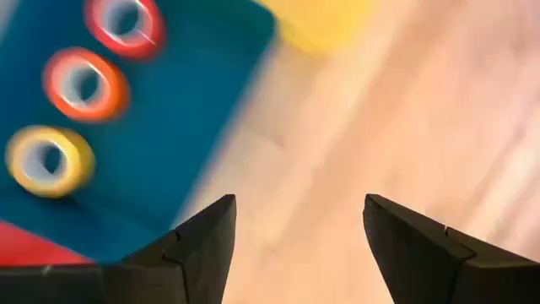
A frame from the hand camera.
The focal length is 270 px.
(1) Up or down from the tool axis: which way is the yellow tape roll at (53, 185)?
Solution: Down.
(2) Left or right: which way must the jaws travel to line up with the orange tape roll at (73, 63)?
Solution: Left.
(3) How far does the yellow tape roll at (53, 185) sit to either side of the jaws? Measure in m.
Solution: 0.215 meters left.
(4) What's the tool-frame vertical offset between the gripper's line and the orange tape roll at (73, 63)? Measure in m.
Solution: 0.050 meters up.
